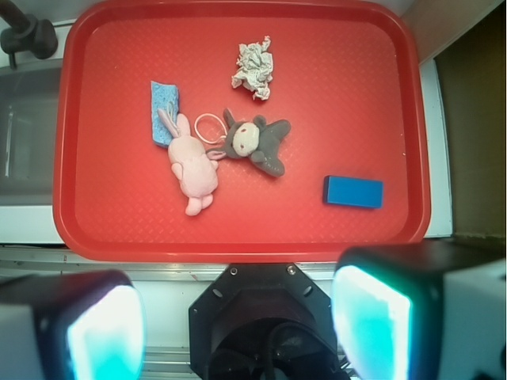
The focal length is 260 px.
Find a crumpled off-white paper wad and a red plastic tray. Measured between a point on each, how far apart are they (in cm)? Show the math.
Crumpled off-white paper wad: at (255, 68), depth: about 27.3 cm
Red plastic tray: at (95, 229), depth: about 27.8 cm
Offset in the image plane: about 24.4 cm
Depth offset = 27.8 - 27.3 = 0.5 cm
Total distance = sqrt(offset in the image plane^2 + depth offset^2) = sqrt(24.4^2 + 0.5^2) = 24.4 cm
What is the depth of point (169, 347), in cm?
27.3
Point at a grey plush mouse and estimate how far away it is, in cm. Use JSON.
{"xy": [258, 142], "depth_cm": 25.4}
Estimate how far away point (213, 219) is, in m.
0.282
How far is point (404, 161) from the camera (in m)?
0.291
